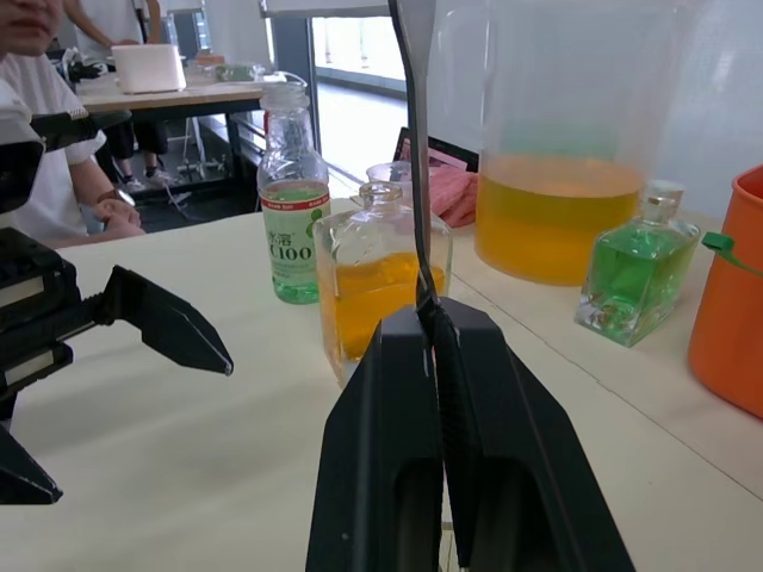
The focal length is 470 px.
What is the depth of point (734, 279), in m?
0.300
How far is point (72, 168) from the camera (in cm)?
97.3
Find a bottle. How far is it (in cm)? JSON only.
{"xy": [639, 261], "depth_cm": 37.0}
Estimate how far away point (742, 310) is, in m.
0.302
